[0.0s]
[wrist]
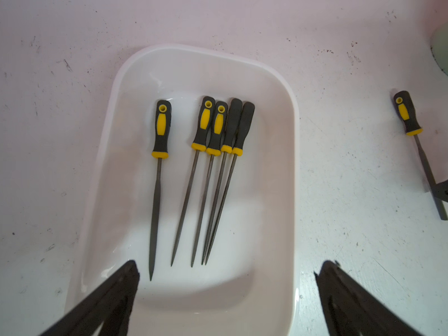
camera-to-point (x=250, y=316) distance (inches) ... 7.4
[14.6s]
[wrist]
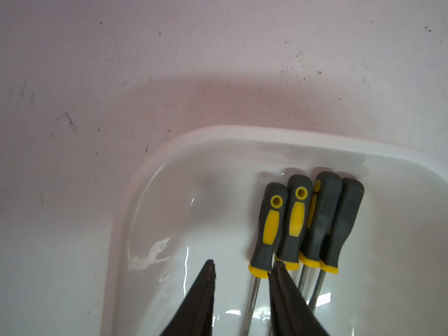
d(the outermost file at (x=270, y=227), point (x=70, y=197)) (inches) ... 6.1
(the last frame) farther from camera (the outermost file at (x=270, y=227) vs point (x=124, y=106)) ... point (x=124, y=106)
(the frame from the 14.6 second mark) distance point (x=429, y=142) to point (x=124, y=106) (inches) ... 9.4
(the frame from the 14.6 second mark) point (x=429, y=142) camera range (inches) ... 5.1
